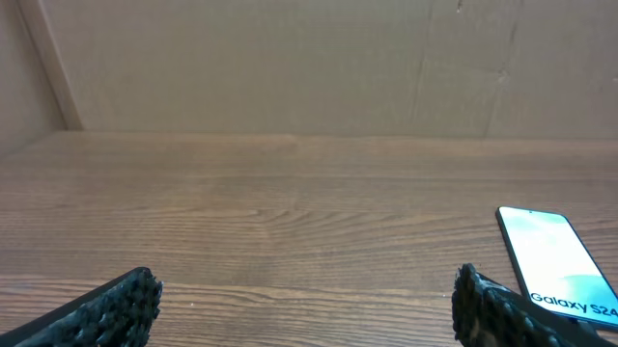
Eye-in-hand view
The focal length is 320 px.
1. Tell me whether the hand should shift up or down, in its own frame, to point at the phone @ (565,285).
down
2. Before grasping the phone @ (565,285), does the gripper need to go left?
no
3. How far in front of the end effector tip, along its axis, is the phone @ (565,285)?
14 cm
